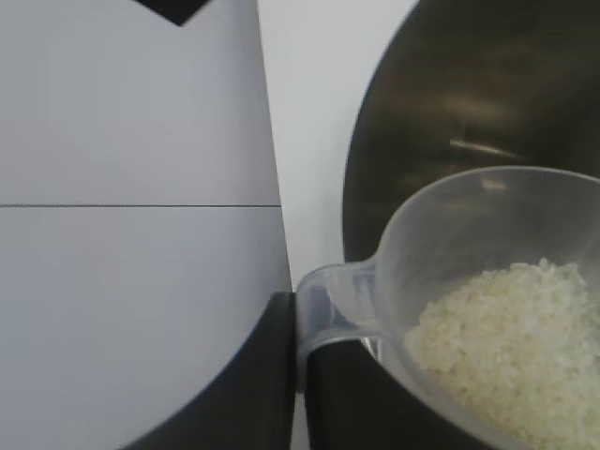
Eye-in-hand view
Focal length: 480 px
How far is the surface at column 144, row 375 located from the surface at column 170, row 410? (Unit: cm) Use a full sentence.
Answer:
Taking depth into account, the surface at column 144, row 375 and the surface at column 170, row 410 are 4.4 cm apart.
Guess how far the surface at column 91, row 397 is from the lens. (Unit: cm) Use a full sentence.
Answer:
The distance between the lens and the surface at column 91, row 397 is 46.5 cm.
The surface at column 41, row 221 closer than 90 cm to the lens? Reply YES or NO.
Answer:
YES
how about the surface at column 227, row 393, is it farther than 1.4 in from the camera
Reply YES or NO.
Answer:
YES
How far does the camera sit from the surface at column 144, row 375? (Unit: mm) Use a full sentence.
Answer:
Relative to the camera, the surface at column 144, row 375 sits at a depth of 497 mm.
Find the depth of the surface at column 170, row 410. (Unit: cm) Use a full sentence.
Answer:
From where the picture was taken, the surface at column 170, row 410 is about 49.8 cm away.
